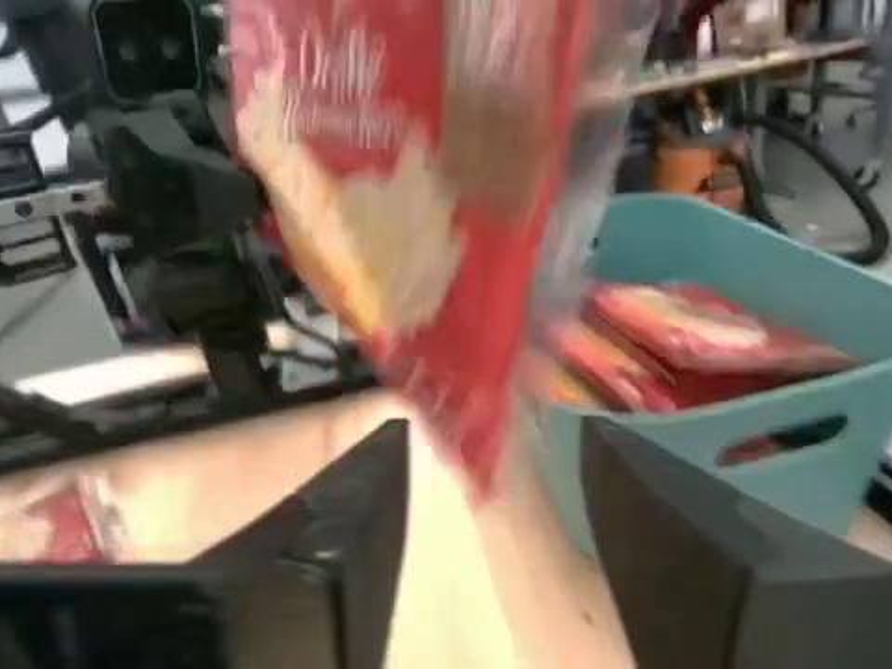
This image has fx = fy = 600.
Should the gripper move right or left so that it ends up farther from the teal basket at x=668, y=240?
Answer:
left
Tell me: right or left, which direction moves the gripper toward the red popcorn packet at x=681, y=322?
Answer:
right
